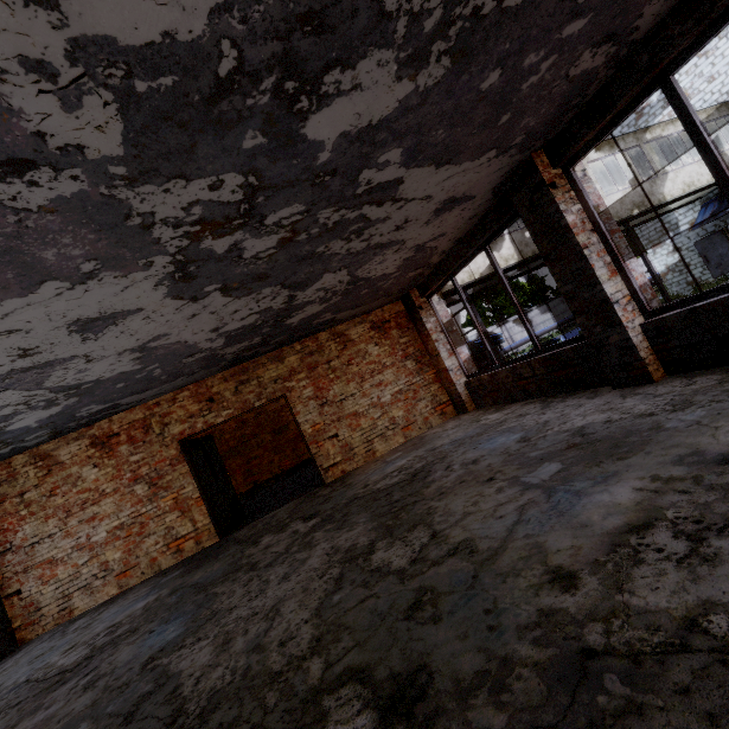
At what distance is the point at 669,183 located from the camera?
1536cm

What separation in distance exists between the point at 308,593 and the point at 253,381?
577 cm

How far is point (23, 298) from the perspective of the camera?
3005 millimetres

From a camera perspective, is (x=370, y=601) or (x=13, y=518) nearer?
(x=370, y=601)

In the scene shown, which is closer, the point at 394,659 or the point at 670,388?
the point at 394,659

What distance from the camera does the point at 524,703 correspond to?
144cm

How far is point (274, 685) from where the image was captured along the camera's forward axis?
7.35 ft

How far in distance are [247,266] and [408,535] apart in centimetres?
326

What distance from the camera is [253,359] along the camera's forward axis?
8533 millimetres

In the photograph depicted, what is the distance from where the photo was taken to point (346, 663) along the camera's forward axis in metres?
2.14

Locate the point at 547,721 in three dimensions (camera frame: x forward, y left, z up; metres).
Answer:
(1.34, -0.64, -1.27)

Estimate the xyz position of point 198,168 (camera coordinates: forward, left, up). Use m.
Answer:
(2.58, 1.14, 1.33)

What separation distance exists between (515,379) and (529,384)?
341mm

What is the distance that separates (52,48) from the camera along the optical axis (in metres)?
1.60

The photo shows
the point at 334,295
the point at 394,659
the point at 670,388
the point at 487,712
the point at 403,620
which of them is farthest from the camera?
the point at 334,295

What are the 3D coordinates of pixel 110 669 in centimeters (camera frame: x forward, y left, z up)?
(365, 248, -297)

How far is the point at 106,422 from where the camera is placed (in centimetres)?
761

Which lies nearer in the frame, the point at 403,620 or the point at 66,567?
the point at 403,620

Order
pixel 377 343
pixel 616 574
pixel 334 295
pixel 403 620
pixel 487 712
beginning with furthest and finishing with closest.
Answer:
pixel 377 343 → pixel 334 295 → pixel 403 620 → pixel 616 574 → pixel 487 712

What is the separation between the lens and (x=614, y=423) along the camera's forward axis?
3.88 metres

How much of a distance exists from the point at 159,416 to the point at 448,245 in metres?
6.75

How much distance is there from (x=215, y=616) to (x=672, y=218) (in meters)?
27.3

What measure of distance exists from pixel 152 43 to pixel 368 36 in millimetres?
1190
